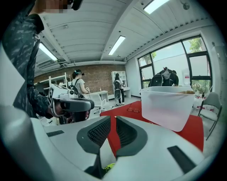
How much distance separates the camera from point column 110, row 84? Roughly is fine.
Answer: roughly 3.9 m
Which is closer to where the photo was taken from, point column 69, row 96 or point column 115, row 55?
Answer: point column 69, row 96
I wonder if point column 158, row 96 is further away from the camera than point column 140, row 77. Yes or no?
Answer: no
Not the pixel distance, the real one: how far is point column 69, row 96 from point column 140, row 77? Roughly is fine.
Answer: roughly 3.9 m
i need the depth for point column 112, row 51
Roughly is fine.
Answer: roughly 2.1 m
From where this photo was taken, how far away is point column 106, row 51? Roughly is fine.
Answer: roughly 2.6 m
